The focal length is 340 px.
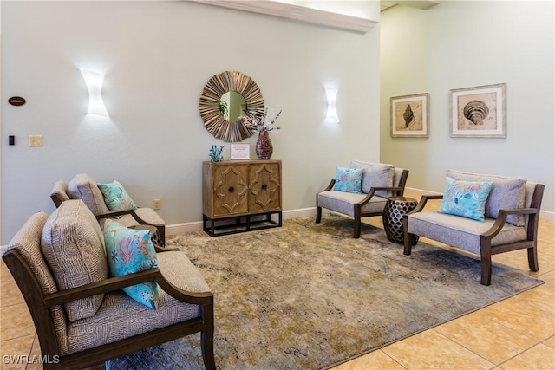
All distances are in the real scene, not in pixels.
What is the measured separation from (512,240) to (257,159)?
304 cm

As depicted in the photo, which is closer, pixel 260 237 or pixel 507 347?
pixel 507 347

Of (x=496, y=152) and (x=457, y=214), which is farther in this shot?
(x=496, y=152)

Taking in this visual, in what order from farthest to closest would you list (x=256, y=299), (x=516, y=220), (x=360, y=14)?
(x=360, y=14)
(x=516, y=220)
(x=256, y=299)

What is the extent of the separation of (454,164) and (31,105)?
6.42 metres

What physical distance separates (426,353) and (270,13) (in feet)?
14.5

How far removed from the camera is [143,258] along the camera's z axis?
164 cm

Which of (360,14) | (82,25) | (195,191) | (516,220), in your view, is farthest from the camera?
(360,14)

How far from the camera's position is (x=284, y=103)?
5.04 meters

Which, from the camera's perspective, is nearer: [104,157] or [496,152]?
[104,157]

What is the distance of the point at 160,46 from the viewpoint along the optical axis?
13.6 feet

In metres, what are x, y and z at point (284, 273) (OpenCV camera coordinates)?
(0.07, 0.82, 3.20)

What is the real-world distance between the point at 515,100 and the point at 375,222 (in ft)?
9.42

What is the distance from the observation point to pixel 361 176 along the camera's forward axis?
4.76 meters

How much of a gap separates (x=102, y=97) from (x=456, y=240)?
3.99 meters

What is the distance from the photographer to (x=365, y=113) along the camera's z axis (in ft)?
18.9

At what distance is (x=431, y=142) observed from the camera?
6.67m

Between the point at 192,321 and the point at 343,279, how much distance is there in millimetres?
1680

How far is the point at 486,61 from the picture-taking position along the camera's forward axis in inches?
221

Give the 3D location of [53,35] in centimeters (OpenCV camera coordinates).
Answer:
(-237, -159, 363)

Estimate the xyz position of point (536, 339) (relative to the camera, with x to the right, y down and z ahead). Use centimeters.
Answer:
(164, 98, 218)

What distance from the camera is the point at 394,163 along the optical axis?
746 centimetres

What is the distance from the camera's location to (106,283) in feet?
4.97
